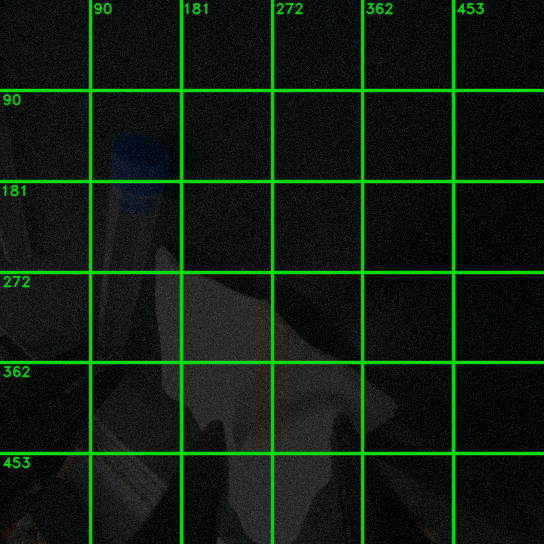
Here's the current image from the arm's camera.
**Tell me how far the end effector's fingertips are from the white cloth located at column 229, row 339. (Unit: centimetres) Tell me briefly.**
Something like 3.3 centimetres.

